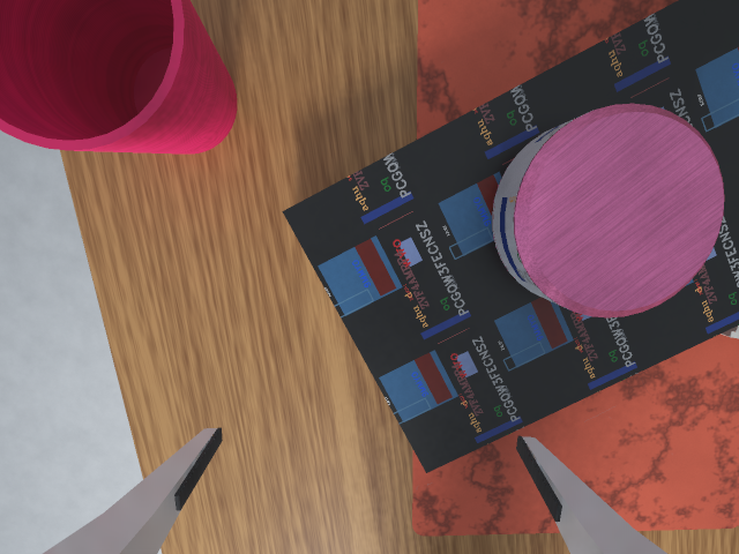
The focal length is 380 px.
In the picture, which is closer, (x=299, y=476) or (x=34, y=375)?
(x=299, y=476)

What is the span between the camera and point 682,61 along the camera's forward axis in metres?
0.172

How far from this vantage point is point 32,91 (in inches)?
5.29

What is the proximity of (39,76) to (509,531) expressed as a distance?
0.328m

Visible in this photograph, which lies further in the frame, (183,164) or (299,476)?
(299,476)

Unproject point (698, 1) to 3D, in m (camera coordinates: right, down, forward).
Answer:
(0.146, -0.122, 0.167)

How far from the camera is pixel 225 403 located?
8.60 inches

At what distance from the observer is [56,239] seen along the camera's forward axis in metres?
1.016

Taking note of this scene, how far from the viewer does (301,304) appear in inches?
8.25

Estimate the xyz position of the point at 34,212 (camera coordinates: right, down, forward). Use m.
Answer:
(-0.893, -0.171, 1.003)

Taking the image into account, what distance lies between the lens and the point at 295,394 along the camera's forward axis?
218 millimetres

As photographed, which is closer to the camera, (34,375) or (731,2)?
(731,2)

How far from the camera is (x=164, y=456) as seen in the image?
0.223 m

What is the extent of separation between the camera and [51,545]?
1171 millimetres

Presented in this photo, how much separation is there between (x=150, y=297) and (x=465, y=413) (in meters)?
0.182

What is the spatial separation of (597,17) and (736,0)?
2.12 inches

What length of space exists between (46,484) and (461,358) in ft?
4.940
